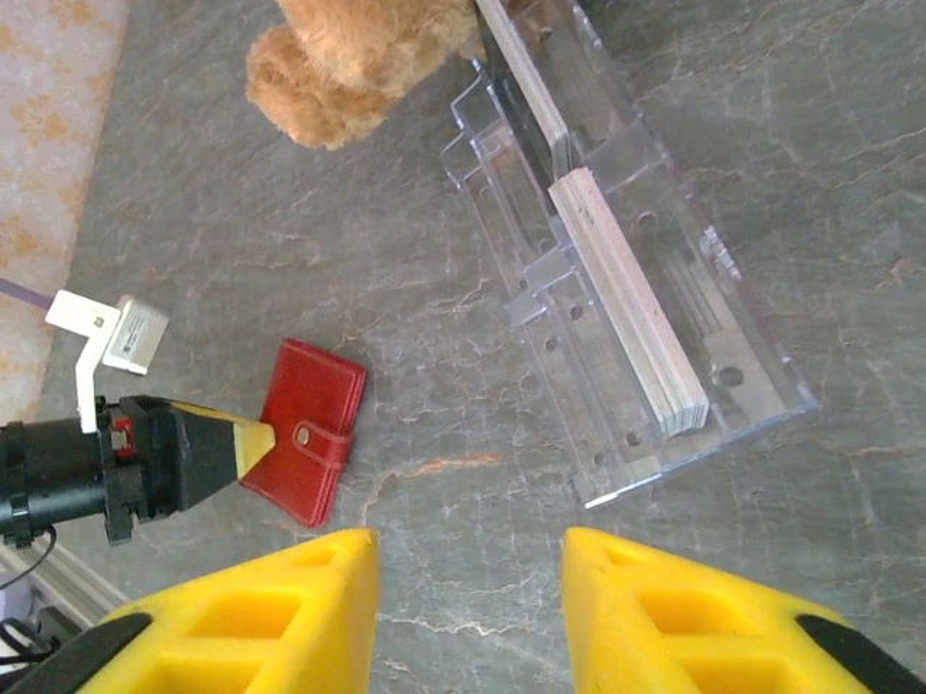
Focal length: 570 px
How far apart are the fingertips and the card holder at pixel (x=307, y=428)? A rough figure will do. Tell me briefly.
=> Measured at the fingertips, my distance to the card holder at pixel (x=307, y=428) is 28 cm.
